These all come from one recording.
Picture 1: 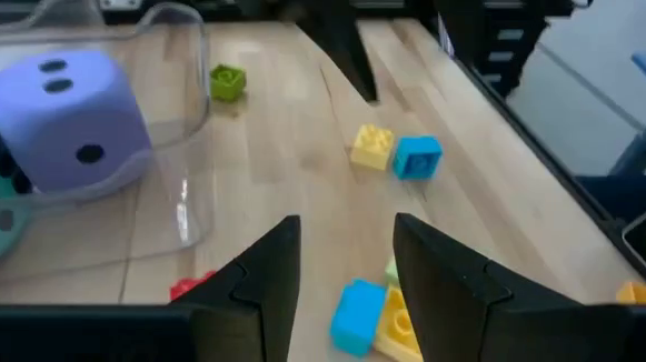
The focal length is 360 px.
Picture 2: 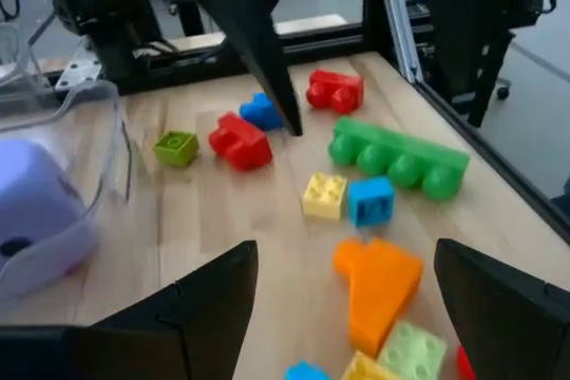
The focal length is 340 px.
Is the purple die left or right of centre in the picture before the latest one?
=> Left
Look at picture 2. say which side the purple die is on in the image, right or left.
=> Left
